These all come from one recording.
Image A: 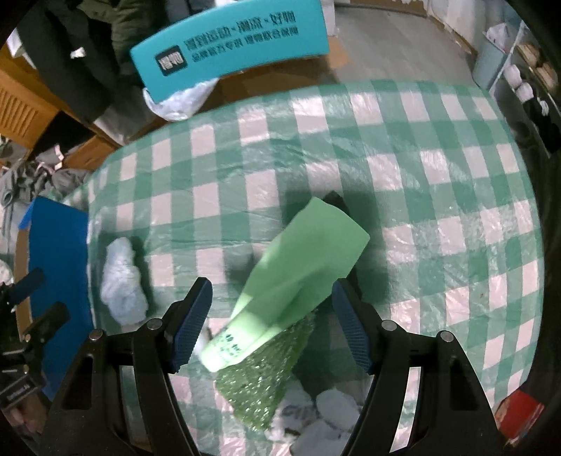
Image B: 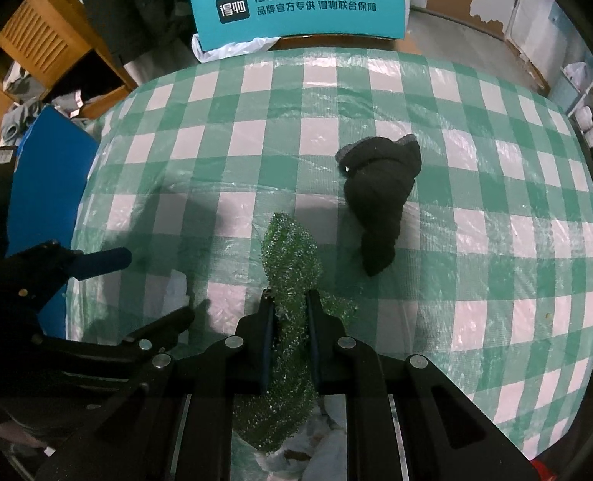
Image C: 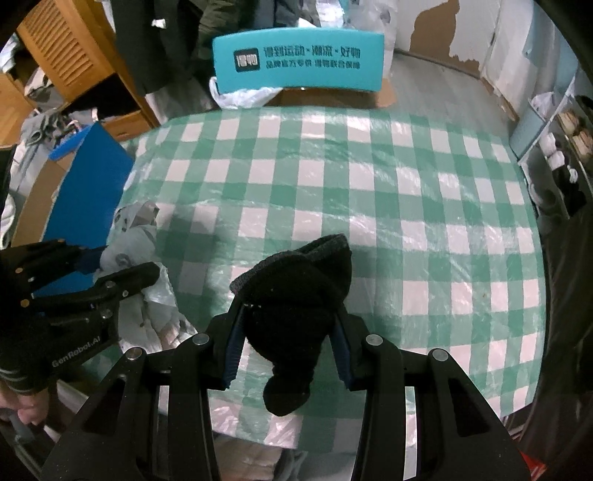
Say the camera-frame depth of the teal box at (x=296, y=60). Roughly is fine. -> 34 cm
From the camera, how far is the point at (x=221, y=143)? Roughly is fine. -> 29 cm
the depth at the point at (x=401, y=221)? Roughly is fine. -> 23 cm
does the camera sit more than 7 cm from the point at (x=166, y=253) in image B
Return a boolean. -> true
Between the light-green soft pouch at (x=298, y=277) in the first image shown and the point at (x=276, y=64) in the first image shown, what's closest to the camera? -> the light-green soft pouch at (x=298, y=277) in the first image shown
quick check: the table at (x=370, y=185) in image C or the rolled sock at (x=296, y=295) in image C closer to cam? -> the rolled sock
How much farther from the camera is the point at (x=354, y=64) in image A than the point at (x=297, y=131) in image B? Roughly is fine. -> 46 cm
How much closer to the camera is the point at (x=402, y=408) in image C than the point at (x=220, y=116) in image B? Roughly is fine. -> 15 cm
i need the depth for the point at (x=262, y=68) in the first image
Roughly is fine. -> 32 cm
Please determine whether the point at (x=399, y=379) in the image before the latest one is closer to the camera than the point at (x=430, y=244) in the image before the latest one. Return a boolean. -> true
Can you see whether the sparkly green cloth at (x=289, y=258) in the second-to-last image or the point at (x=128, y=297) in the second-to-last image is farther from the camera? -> the point at (x=128, y=297) in the second-to-last image
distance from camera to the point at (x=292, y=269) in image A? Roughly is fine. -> 16 cm
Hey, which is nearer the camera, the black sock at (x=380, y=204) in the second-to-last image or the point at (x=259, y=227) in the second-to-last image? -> the black sock at (x=380, y=204) in the second-to-last image
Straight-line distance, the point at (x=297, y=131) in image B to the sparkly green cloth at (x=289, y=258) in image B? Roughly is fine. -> 11 cm
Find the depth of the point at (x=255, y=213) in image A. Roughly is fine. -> 20 cm
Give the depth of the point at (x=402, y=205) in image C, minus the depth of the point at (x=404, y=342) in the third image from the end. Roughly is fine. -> 18 cm
